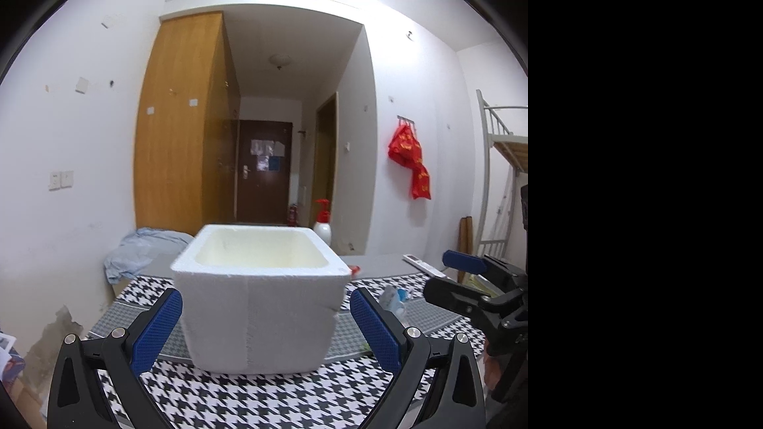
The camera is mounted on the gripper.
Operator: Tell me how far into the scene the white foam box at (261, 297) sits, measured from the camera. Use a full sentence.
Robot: From the look of it, the white foam box at (261, 297) is 0.18 meters from the camera.
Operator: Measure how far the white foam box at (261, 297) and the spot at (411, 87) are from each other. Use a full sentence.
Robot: The actual distance between the white foam box at (261, 297) and the spot at (411, 87) is close to 2.06 meters.
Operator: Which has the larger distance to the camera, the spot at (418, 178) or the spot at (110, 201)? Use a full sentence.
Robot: For the spot at (418, 178) versus the spot at (110, 201), the deeper object is the spot at (418, 178).
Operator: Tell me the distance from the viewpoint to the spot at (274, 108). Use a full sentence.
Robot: The camera sees the spot at (274, 108) at a depth of 3.52 meters.
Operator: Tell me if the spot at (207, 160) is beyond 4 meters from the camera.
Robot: nope
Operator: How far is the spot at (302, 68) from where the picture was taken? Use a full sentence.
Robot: From where the picture was taken, the spot at (302, 68) is about 2.14 meters away.
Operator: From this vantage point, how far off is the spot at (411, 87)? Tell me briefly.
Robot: The spot at (411, 87) sits 1.10 meters from the camera.
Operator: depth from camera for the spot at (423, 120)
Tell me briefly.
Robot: The spot at (423, 120) sits 1.19 meters from the camera.
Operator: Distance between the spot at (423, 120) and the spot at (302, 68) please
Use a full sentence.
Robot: A straight line from the spot at (423, 120) to the spot at (302, 68) would be 1.82 meters long.
